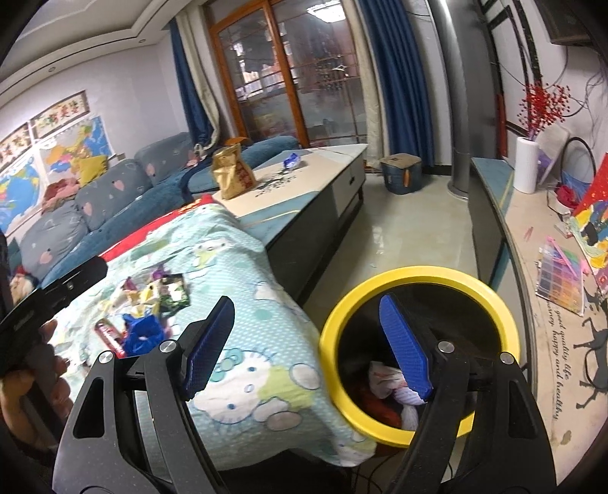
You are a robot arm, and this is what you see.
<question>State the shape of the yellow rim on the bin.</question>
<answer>The yellow rim is round.</answer>
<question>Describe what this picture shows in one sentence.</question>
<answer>Gripper fingers reach into a living room with a patterned cloth holding small colourful packets, a yellow-rimmed bin, a blue sofa and a long low table.</answer>
<question>Does the gold bag at x=232, y=173 fall at a range of less than 60 cm from the camera? Yes or no?</question>
<answer>no</answer>
<question>Out of the blue wrapper at x=292, y=160 and the point at x=401, y=173, which one is the farther away?</question>
<answer>That would be the point at x=401, y=173.</answer>
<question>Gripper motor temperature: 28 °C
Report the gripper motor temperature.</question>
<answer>28 °C</answer>
<question>Checking: how far is the spot at x=437, y=246 from my camera right now (centimeters)?</question>
<answer>Depth: 108.1 cm.</answer>
<question>Please compare the spot at x=173, y=315 and the low table at x=304, y=198 and say which is nearer to the camera.</question>
<answer>The spot at x=173, y=315 is closest.</answer>
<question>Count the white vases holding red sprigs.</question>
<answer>Just one.</answer>
